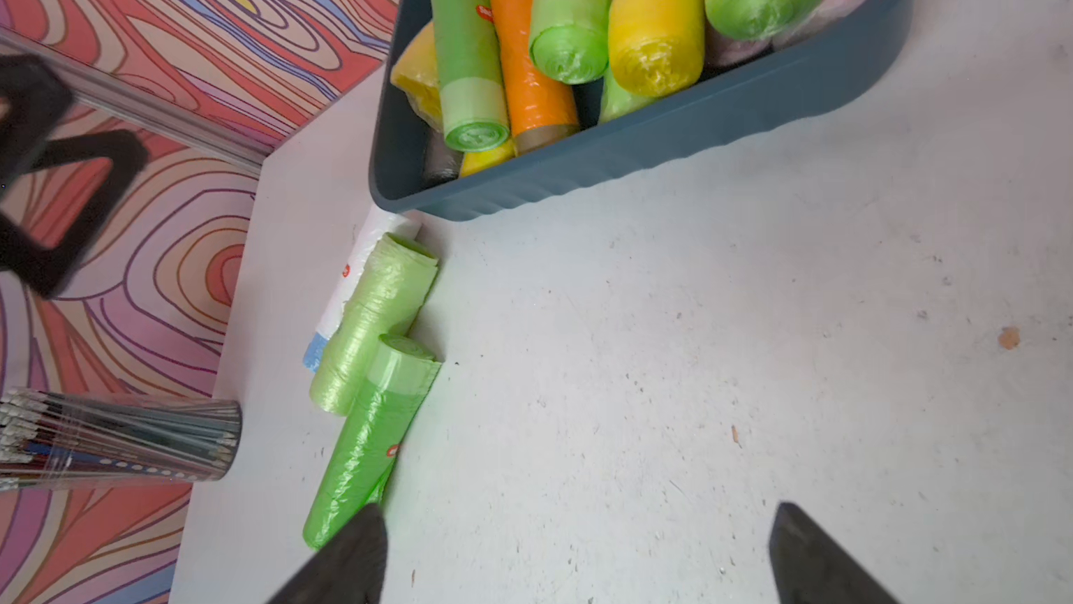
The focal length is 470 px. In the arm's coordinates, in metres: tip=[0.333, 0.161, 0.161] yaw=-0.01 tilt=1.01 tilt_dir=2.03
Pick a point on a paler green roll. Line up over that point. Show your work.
Paler green roll: at (476, 130)
Going straight down, the gripper lands at: (776, 500)
Error right in the image ≈ -0.136 m
Error up in the image ≈ 0.198 m
Image right, in the arm's axes = (cos(yaw), sin(yaw)) = (cos(-0.01), sin(-0.01)) = (1.000, -0.010)
Image up, in the arm's axes = (-sin(yaw), cos(yaw)) = (0.010, 1.000)
Move = error right · image right + error up · image up = -0.136 · (1.000, -0.010) + 0.198 · (0.010, 1.000) = (-0.134, 0.199) m
Goal = tip + move = (0.333, 0.161) + (-0.134, 0.199) = (0.199, 0.360) m
Length of the move = √((-0.134)² + 0.199²) = 0.240 m
Lined up before the move (within 0.02 m)? 0.240 ≥ 0.02, so no
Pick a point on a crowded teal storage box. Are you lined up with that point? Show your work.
Crowded teal storage box: at (811, 77)
Going straight down, the gripper lands at: (776, 500)
Error right in the image ≈ 0.051 m
Error up in the image ≈ 0.151 m
Image right, in the arm's axes = (cos(yaw), sin(yaw)) = (cos(-0.01), sin(-0.01)) = (1.000, -0.010)
Image up, in the arm's axes = (-sin(yaw), cos(yaw)) = (0.010, 1.000)
Move = error right · image right + error up · image up = 0.051 · (1.000, -0.010) + 0.151 · (0.010, 1.000) = (0.053, 0.150) m
Goal = tip + move = (0.333, 0.161) + (0.053, 0.150) = (0.386, 0.311) m
Length of the move = √(0.053² + 0.150²) = 0.159 m
Lined up (within 0.02 m)? 0.159 ≥ 0.02, so no
